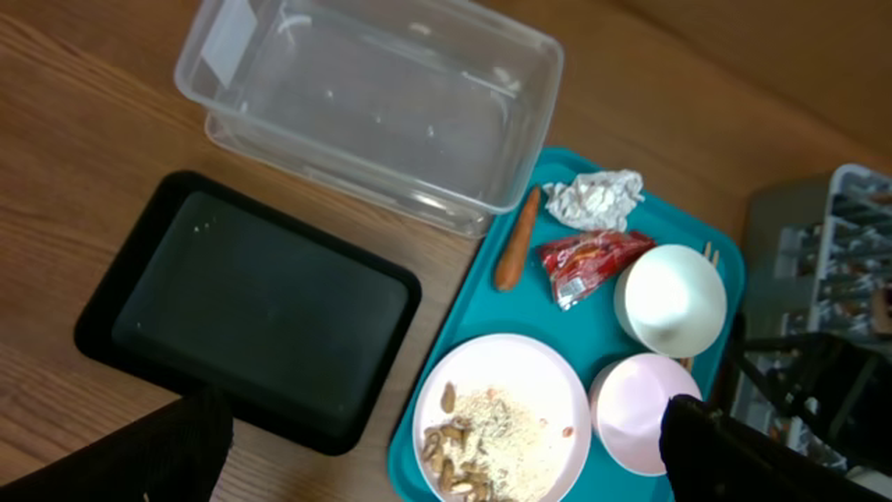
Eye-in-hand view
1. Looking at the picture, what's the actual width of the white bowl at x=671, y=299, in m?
0.116
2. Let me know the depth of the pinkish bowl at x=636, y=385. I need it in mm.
488
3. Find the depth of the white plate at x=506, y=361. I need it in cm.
47.8
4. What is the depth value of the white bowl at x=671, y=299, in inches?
19.4
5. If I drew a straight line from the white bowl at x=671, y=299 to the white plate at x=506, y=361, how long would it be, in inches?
7.6
